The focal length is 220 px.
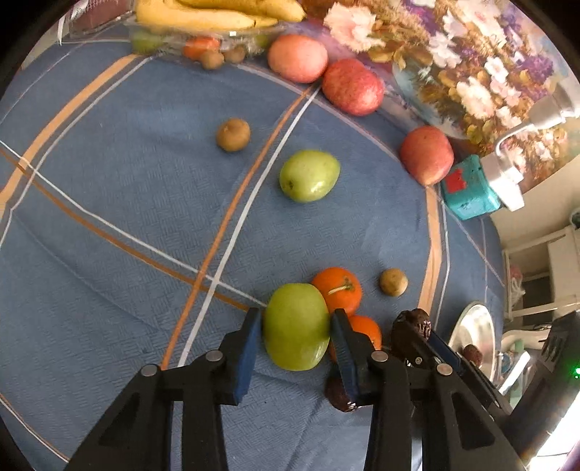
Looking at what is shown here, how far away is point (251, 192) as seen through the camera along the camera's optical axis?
0.513ft

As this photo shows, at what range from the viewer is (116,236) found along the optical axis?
0.110 meters

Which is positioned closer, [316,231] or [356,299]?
[356,299]

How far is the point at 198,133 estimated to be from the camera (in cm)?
14.8

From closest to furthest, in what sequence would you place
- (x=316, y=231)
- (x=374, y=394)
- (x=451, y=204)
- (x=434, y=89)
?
(x=374, y=394), (x=316, y=231), (x=434, y=89), (x=451, y=204)

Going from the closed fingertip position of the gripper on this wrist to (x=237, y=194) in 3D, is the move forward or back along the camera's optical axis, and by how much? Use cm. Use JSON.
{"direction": "forward", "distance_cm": 2.1}

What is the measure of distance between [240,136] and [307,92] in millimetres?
134

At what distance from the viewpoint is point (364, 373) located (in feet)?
0.227

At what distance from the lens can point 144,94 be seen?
0.433ft

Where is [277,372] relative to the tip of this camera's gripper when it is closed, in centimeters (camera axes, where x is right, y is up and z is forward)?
(-1.0, -4.5, 0.4)

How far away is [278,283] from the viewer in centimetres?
15.0

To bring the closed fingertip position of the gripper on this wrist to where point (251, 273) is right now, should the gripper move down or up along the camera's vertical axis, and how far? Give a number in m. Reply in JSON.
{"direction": "up", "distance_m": 0.022}

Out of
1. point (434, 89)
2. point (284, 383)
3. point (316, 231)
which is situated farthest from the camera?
point (434, 89)

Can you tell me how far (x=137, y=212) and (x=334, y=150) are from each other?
17.8 cm

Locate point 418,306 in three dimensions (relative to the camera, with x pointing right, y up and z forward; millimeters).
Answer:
(130, -55, 201)

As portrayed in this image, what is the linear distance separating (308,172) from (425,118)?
265mm

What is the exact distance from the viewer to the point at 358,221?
0.621ft

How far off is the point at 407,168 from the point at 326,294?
215mm

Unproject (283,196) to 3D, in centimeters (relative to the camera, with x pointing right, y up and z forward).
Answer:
(-0.7, 4.4, 16.6)

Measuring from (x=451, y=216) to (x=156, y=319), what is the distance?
383 millimetres

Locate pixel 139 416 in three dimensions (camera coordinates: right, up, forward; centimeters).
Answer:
(-4.6, -4.9, 4.1)

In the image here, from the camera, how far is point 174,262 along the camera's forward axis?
0.125 meters

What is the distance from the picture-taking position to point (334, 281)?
139 millimetres

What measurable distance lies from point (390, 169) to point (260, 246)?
7.20 inches

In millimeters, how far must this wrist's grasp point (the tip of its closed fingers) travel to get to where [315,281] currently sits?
26

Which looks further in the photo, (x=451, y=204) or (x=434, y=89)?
(x=451, y=204)
